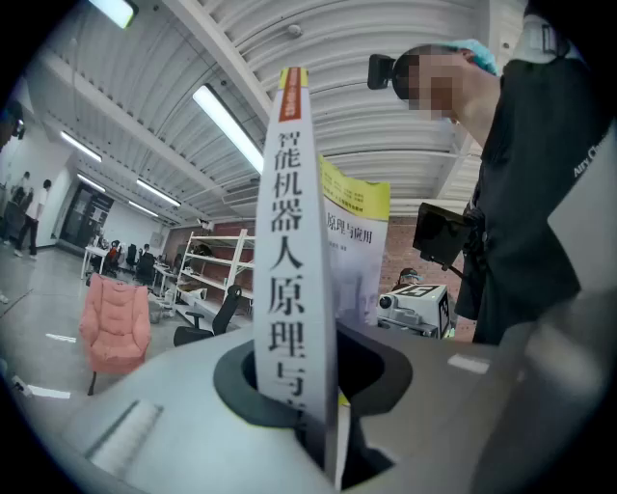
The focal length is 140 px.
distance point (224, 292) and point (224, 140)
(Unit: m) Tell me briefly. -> About 2.89 metres apart.
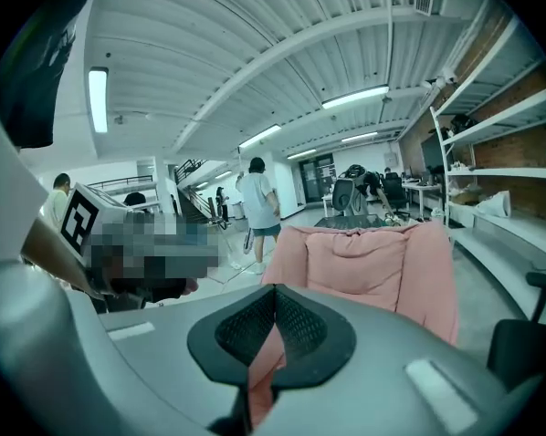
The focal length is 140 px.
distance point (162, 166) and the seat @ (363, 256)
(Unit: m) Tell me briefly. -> About 4.24 metres apart.
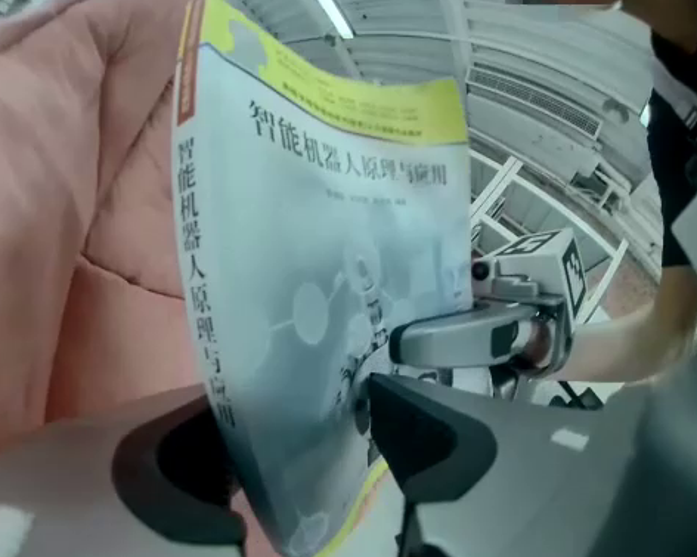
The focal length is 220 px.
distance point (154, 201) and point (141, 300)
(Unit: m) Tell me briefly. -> About 0.14 metres apart.
